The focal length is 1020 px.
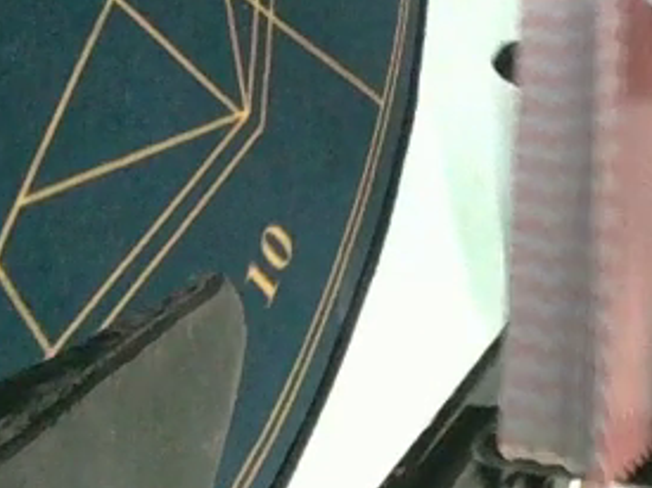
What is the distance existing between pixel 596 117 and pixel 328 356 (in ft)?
0.812

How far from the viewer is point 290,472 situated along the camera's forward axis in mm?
344

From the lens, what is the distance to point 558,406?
0.395 ft

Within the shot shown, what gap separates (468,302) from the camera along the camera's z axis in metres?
0.468

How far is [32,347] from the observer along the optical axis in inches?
10.02

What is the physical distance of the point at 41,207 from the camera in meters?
0.254

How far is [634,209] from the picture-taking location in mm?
130

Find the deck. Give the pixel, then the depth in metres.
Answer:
(601, 226), 0.119 metres

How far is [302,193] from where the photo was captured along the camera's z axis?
340 mm

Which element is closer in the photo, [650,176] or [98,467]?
[98,467]

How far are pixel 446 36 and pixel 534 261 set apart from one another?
1.061 feet

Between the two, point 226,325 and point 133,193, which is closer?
point 226,325

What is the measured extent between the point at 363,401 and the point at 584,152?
0.920 feet

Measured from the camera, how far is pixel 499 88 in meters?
0.482

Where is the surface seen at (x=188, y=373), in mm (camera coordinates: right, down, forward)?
(-16, 15, 132)

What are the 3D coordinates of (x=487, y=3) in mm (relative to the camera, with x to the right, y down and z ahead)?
(75, -112, 465)

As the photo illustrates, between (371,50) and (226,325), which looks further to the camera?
(371,50)

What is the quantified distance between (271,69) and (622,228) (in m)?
0.212
